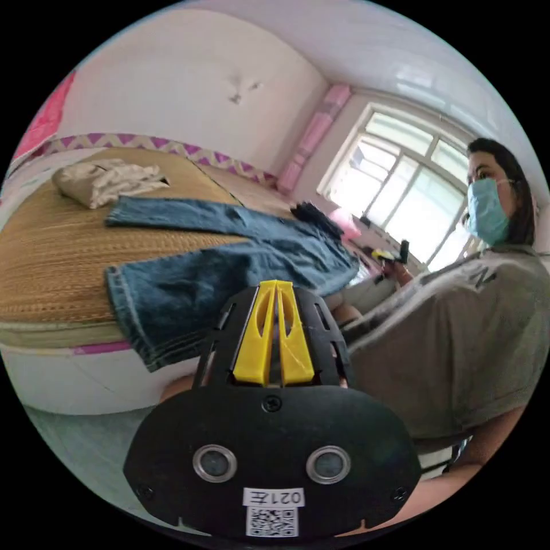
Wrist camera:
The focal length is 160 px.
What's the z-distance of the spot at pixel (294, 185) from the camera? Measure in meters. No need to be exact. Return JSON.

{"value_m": 2.9}

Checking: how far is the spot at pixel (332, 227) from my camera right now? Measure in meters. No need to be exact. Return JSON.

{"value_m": 1.5}

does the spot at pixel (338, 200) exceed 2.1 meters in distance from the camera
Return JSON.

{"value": true}

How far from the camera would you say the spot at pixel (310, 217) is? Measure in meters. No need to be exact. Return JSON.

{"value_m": 1.5}

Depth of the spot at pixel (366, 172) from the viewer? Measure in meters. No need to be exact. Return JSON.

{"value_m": 2.2}

